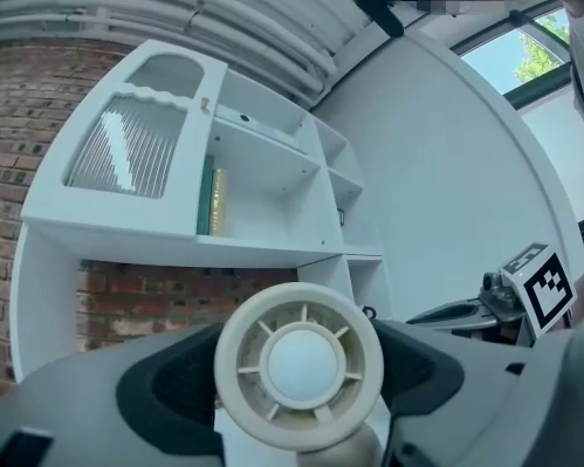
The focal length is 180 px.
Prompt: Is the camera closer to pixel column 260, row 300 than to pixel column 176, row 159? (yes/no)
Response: Yes

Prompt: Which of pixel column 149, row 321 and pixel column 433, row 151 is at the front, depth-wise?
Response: Pixel column 149, row 321

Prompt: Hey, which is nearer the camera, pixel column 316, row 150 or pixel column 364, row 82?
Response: Pixel column 316, row 150

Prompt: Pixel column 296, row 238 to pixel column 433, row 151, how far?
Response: 83.7 cm

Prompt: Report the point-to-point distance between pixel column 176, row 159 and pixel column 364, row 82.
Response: 157.2 cm

